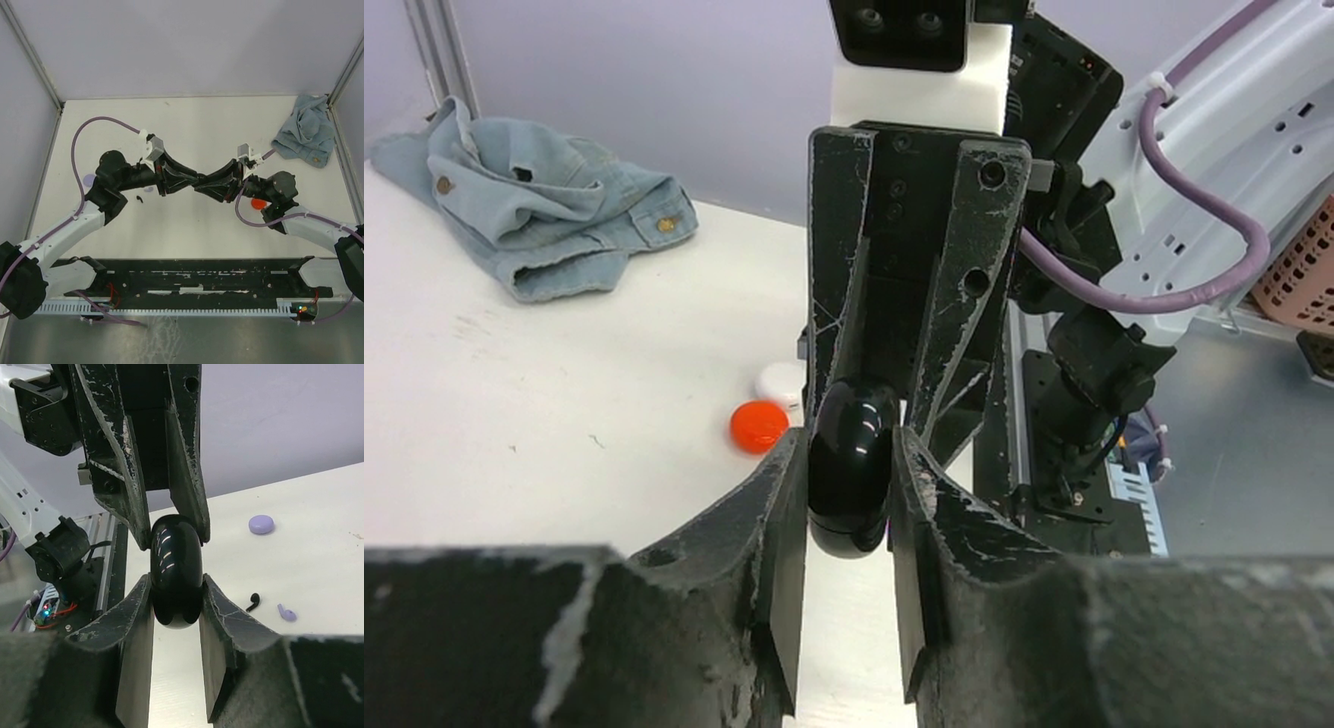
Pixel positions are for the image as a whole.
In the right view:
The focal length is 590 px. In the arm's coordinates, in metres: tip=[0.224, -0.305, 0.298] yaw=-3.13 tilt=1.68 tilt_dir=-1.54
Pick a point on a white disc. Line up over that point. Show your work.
White disc: at (778, 380)
Where the gripper would land: (848, 438)
Error right in the picture: about -0.026 m
Error up in the picture: about 0.269 m
Picture right, in the arm's axes = (cos(yaw), sin(yaw)) = (cos(-3.13), sin(-3.13)) = (-1.000, -0.012)
Picture up, in the arm's axes = (-sin(yaw), cos(yaw)) = (0.012, -1.000)
Move = error right * picture right + error up * picture up = -0.026 * (-1.000, -0.012) + 0.269 * (0.012, -1.000) = (0.029, -0.269) m
New position = tip + move = (0.224, -0.305) + (0.029, -0.269) = (0.253, -0.574) m
Length of the move = sqrt(0.029^2 + (-0.269)^2) = 0.271 m
Lined up to begin with (within 0.02 m)? 0.271 >= 0.02, so no
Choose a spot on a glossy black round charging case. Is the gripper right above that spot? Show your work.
Glossy black round charging case: at (849, 463)
Where the gripper would land: (848, 438)
Error right in the picture: about -0.001 m
Error up in the picture: about -0.011 m
Picture right, in the arm's axes = (cos(yaw), sin(yaw)) = (cos(-3.13), sin(-3.13)) = (-1.000, -0.012)
Picture up, in the arm's axes = (-sin(yaw), cos(yaw)) = (0.012, -1.000)
Move = error right * picture right + error up * picture up = -0.001 * (-1.000, -0.012) + (-0.011) * (0.012, -1.000) = (0.001, 0.011) m
New position = tip + move = (0.224, -0.305) + (0.001, 0.011) = (0.225, -0.294) m
Length of the move = sqrt(0.001^2 + 0.011^2) = 0.011 m
Lined up (within 0.02 m)? 0.011 < 0.02, so yes
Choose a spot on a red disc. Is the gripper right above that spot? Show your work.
Red disc: at (760, 427)
Where the gripper would land: (848, 438)
Error right in the picture: about -0.037 m
Error up in the picture: about 0.215 m
Picture right, in the arm's axes = (cos(yaw), sin(yaw)) = (cos(-3.13), sin(-3.13)) = (-1.000, -0.012)
Picture up, in the arm's axes = (-sin(yaw), cos(yaw)) = (0.012, -1.000)
Move = error right * picture right + error up * picture up = -0.037 * (-1.000, -0.012) + 0.215 * (0.012, -1.000) = (0.040, -0.215) m
New position = tip + move = (0.224, -0.305) + (0.040, -0.215) = (0.264, -0.520) m
Length of the move = sqrt(0.040^2 + (-0.215)^2) = 0.219 m
Lined up (within 0.02 m)? 0.219 >= 0.02, so no
